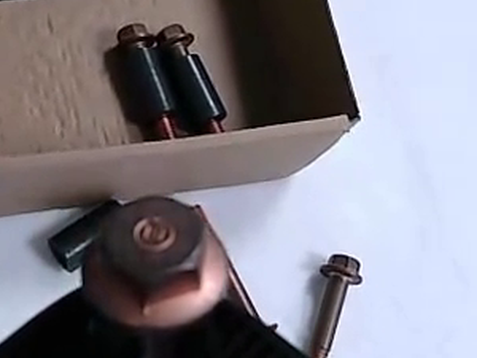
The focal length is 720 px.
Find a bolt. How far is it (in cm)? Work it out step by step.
Pixel: (341, 272)
Endpoints: (310, 345), (348, 257)
Span in pixels = √((348 - 310)² + (345 - 257)²) = 96 px
Actual span ≈ 4.4 cm
Distance from the camera = focal length · actual span / span in pixels = 720 · 4.4 / 96 = 33.0 cm
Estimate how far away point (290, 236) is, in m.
0.348
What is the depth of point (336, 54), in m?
0.320
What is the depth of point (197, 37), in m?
0.369
